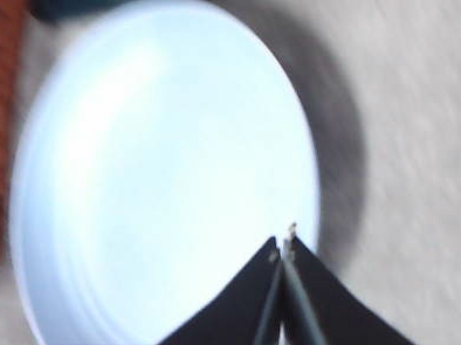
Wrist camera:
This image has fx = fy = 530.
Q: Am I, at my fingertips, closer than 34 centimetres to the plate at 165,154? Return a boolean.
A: True
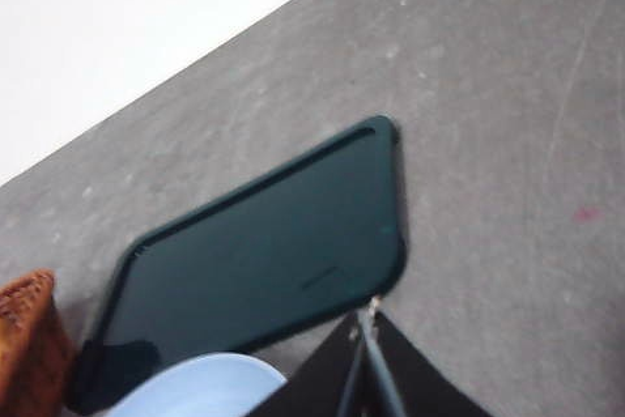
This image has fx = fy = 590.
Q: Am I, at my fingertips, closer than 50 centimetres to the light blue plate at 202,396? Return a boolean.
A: True
